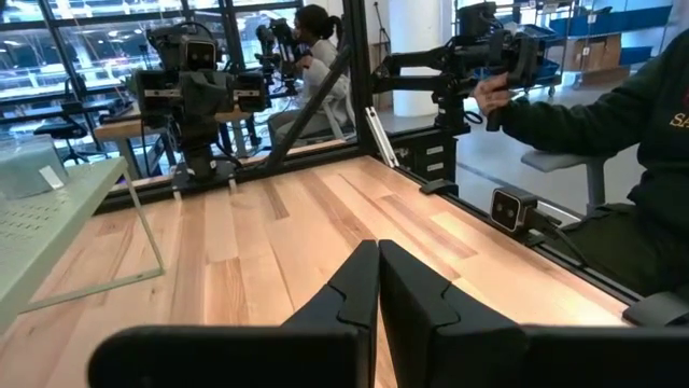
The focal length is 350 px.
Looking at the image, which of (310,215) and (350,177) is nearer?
(310,215)

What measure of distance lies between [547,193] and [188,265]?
239.0 centimetres

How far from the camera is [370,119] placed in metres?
0.779

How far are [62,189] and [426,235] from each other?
40.6 cm

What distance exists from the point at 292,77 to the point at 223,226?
181.2cm

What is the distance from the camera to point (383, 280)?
8.8cm

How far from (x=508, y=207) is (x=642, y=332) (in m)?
0.439

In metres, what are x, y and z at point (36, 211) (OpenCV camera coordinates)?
(-0.240, 0.011, 0.266)

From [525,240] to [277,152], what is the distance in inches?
20.83

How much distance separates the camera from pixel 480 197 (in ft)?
7.596

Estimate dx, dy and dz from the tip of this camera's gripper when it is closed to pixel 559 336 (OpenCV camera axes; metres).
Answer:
(0.011, -0.005, -0.075)

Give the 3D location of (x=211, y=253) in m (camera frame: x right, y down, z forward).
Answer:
(-0.193, 0.081, 0.498)

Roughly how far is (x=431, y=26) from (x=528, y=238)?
143.61 inches

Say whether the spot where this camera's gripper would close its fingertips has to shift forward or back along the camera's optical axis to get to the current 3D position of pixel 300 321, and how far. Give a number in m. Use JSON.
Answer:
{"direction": "back", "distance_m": 0.051}

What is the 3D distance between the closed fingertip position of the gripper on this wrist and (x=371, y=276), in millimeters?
30

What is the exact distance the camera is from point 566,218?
2.017m

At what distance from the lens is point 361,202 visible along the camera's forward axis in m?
0.603

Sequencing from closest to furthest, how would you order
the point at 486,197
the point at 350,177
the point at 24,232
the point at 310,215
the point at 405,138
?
1. the point at 24,232
2. the point at 310,215
3. the point at 350,177
4. the point at 405,138
5. the point at 486,197

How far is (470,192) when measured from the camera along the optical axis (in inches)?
95.34

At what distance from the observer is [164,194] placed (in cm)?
71.6

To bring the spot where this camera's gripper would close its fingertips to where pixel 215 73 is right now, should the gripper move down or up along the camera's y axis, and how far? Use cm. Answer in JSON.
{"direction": "up", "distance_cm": 20.3}

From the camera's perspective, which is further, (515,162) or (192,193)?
(515,162)

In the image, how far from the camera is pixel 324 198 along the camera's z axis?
631 mm

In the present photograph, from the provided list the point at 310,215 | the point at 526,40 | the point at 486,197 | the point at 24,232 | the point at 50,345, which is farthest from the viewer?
the point at 486,197

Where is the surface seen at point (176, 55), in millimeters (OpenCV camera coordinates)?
(-254, -211, 515)

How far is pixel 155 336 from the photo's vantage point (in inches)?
1.38
